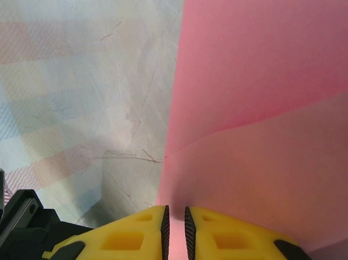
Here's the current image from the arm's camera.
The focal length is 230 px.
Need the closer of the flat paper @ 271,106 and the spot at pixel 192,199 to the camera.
the flat paper @ 271,106
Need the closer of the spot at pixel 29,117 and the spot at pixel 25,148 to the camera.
the spot at pixel 29,117
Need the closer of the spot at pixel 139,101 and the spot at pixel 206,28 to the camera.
the spot at pixel 206,28
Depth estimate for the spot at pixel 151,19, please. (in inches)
2.8 inches
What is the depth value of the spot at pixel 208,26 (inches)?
2.4 inches
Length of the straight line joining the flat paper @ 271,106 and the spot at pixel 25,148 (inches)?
11.3 inches
